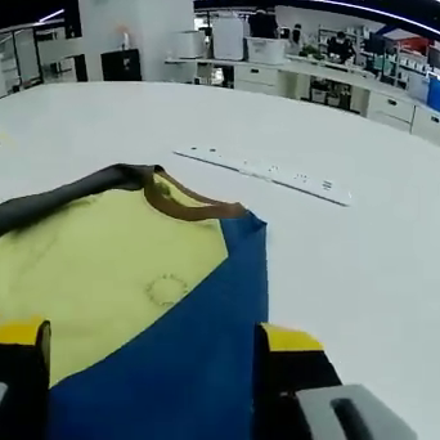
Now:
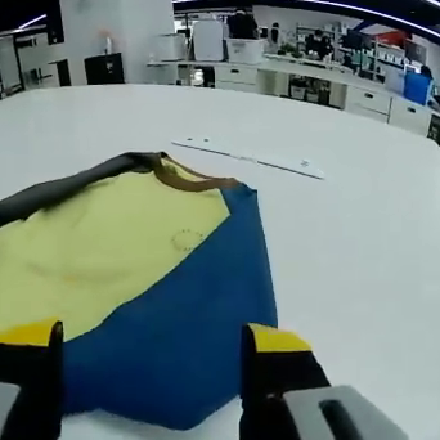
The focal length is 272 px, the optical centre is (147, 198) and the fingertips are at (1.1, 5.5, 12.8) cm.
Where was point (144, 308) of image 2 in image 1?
[113, 375]
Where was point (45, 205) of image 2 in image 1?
[16, 226]
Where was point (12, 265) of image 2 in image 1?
out of view
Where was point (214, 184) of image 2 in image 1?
[213, 212]
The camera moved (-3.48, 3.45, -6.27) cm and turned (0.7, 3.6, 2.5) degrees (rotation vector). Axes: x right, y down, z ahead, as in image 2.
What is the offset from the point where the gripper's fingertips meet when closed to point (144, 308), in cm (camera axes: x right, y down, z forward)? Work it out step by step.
Match in image 1: (113, 375)
Lens distortion: too large to triangulate
Depth ≈ 20.2 cm
Right of the camera ≈ -0.3 cm
Down from the camera ≈ 8.6 cm
From the fingertips = (right, down, depth) - fingertips = (-0.3, 8.6, 20.2) - (1.1, 5.5, 12.8) = (-1.4, 3.1, 7.4) cm
Between the fingers? no
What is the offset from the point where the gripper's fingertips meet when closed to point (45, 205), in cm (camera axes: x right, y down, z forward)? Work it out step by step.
Match in image 1: (16, 226)
Lens distortion: too large to triangulate
Depth ≈ 34.7 cm
Right of the camera ≈ -13.7 cm
Down from the camera ≈ 0.9 cm
From the fingertips = (right, down, depth) - fingertips = (-13.7, 0.9, 34.7) - (1.1, 5.5, 12.8) = (-14.8, -4.6, 21.9) cm
Between the fingers? no
